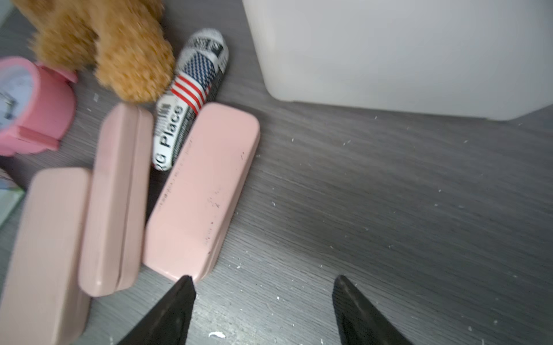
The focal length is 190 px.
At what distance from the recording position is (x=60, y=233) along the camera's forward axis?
0.610 feet

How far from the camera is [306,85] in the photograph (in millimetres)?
180

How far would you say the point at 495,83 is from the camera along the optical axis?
0.14m

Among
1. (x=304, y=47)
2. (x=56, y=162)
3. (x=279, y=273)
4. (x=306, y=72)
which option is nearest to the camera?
(x=304, y=47)

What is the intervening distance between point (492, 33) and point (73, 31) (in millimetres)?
389

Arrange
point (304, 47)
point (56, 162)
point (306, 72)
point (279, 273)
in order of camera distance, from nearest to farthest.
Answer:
point (304, 47) < point (306, 72) < point (279, 273) < point (56, 162)

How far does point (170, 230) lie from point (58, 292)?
114 mm

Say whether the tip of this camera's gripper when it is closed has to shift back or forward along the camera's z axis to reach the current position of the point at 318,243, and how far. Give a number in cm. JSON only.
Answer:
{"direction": "forward", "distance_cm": 9.5}

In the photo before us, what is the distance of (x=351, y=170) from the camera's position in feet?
0.66

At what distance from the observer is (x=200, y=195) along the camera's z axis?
0.18 m

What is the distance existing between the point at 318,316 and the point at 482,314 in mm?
137

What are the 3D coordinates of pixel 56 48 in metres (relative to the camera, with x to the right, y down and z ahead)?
(-0.248, -0.137, 0.226)

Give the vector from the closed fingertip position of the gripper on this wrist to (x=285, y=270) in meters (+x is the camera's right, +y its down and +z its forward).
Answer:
(0.017, 0.038, 0.093)

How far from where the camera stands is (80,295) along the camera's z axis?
7.57 inches

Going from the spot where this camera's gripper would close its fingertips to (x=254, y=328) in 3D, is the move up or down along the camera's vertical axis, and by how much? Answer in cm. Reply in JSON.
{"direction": "down", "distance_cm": 8.5}

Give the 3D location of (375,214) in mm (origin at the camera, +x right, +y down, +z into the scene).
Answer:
(106, 37, 190)

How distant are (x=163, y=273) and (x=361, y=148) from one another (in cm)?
22.3

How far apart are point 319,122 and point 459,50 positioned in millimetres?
117

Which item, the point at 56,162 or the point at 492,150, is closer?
the point at 492,150

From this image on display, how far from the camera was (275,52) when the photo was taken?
14.5cm

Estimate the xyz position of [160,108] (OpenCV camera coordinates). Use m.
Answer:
(-0.110, -0.062, 0.197)

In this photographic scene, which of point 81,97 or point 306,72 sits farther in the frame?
point 81,97

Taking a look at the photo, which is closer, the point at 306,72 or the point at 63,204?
the point at 306,72

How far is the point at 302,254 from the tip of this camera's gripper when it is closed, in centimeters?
10.3

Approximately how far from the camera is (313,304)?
0.18 m

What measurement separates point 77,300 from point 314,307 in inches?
9.11

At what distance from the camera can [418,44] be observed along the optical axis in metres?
0.12
